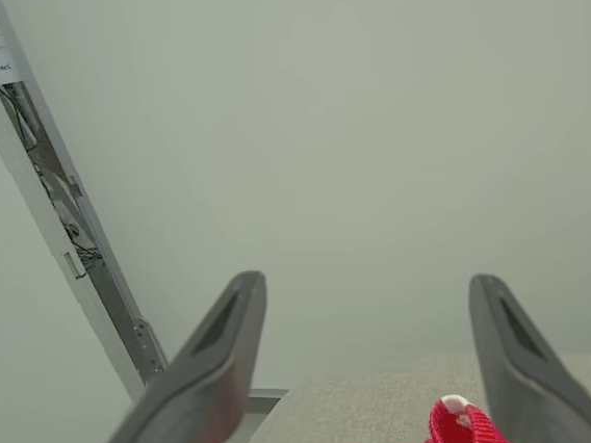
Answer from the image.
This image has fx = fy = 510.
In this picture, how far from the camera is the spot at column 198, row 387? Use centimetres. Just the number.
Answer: 7.8
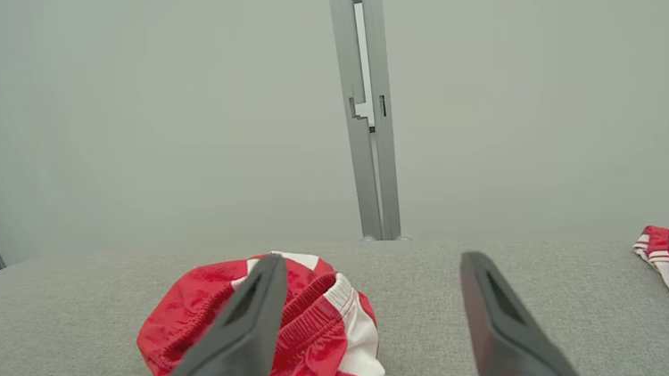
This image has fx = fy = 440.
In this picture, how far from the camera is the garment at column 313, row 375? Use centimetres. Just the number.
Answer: 23.3
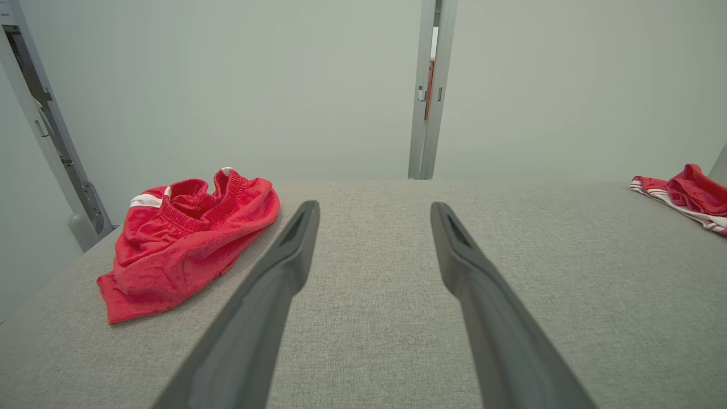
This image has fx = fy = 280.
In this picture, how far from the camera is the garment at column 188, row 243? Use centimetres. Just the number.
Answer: 24.8
